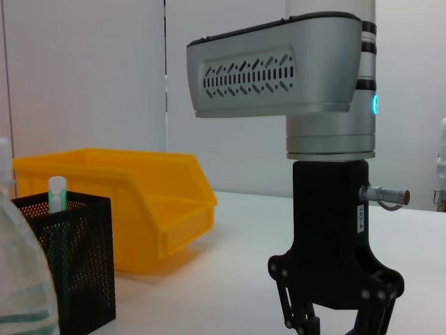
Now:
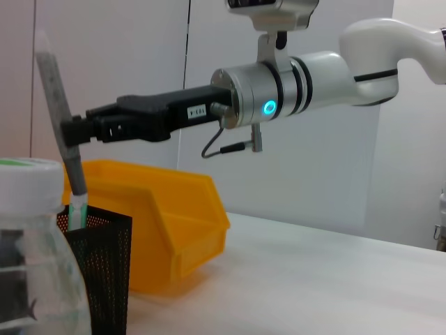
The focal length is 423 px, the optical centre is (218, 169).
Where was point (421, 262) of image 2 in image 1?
[411, 223]
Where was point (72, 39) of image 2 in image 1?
[44, 29]
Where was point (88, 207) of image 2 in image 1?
[68, 193]
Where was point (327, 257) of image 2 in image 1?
hidden
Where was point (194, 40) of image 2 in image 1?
[171, 22]
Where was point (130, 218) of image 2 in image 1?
[108, 199]
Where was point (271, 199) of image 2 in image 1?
[261, 175]
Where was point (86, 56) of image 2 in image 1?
[60, 46]
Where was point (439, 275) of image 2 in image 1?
[428, 234]
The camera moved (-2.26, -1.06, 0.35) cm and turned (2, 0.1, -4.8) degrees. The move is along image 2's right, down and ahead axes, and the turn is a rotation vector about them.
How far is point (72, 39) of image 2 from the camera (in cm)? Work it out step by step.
Same point in image 1: (44, 29)
Lens distortion: small
With the camera's turn undone = (44, 29) rotated by (-2, -0.1, 4.8) degrees = (57, 31)
Parallax in x = 57 - 72 = -15 px
Pixels from centre = 57 - 218 = -161 px
Depth = (focal length × move right - pixels from centre × move ahead) / parallax = (423 × (-2.26) - (-161) × 0.35) / (-15) = (-955.98 - (-56.35)) / (-15) = -899.63 / (-15) = 60.0 cm
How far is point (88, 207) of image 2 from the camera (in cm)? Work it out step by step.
Same point in image 1: (68, 193)
Lens distortion: small
With the camera's turn undone = (68, 193) rotated by (-2, -0.1, 4.8) degrees = (65, 195)
Parallax in x = 65 - 88 = -23 px
Pixels from centre = 65 - 218 = -153 px
Depth = (focal length × move right - pixels from centre × move ahead) / parallax = (423 × (-2.26) - (-153) × 0.35) / (-23) = (-955.98 - (-53.55)) / (-23) = -902.43 / (-23) = 39.2 cm
